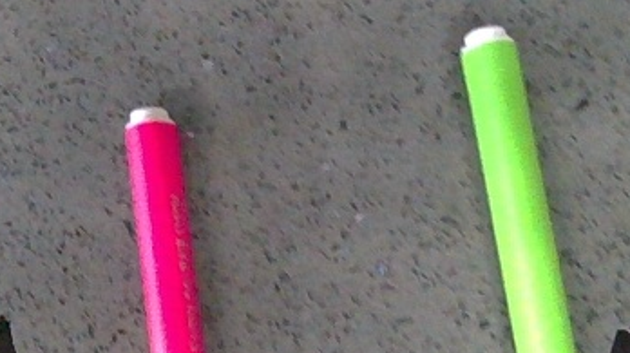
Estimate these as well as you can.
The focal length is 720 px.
Question: Is the bright pink marker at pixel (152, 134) within 30 millimetres of the gripper's line of approach?
Answer: Nope.

Question: Project the fingertip-to-bright pink marker vector onto the approach axis: how long is it in mm? A rough figure will do. Spell it out.
Answer: One hundred eighteen millimetres.

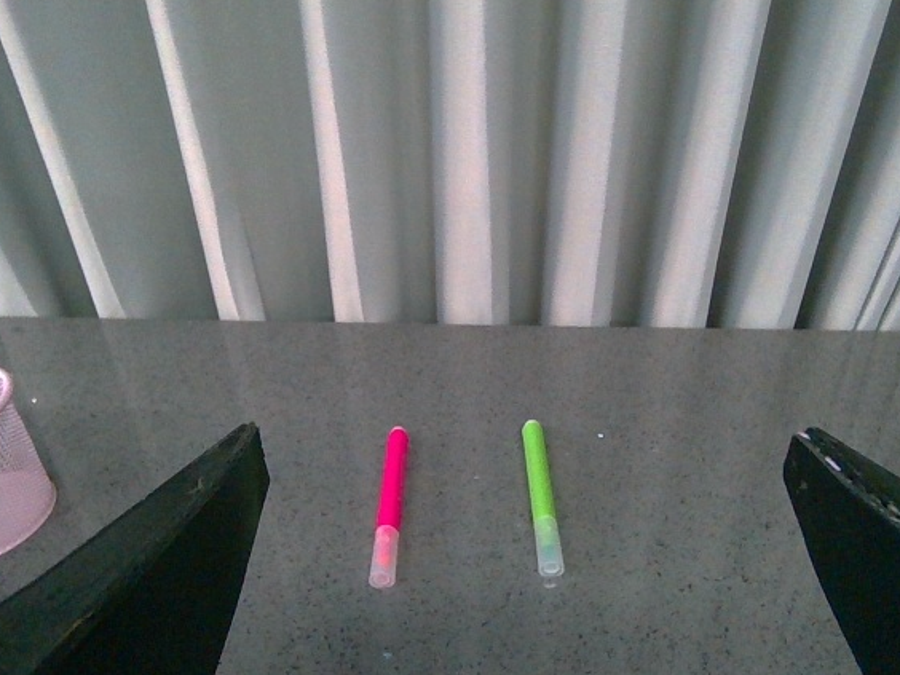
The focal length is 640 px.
Question: Project the fingertip-to-bright pink marker vector onto the approach axis: how long is it in mm? A rough figure will do. Spell it out.
Answer: Two hundred thirty-nine millimetres.

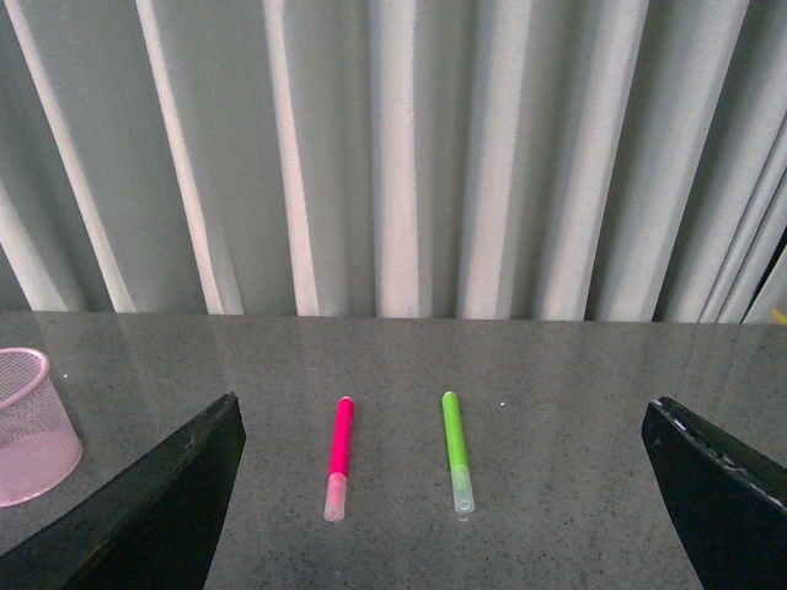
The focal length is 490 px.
Question: Project the fingertip-to-bright pink marker vector onto the approach axis: how long is it in mm? A rough figure will do. Spell it out.
Answer: Two hundred fifty-five millimetres.

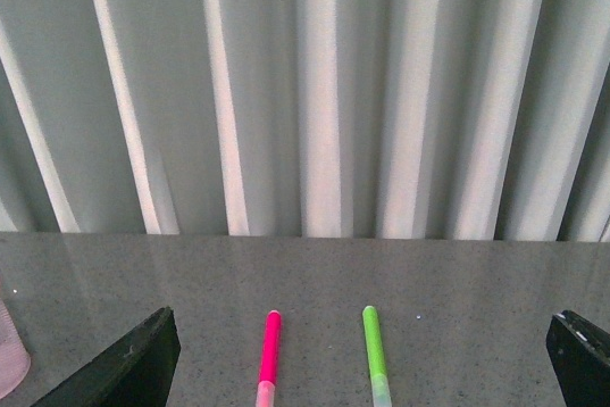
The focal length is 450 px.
Question: Project the fingertip-to-bright pink marker vector onto the approach axis: how long is it in mm? A rough figure will do. Spell it out.
Answer: Two hundred forty-five millimetres.

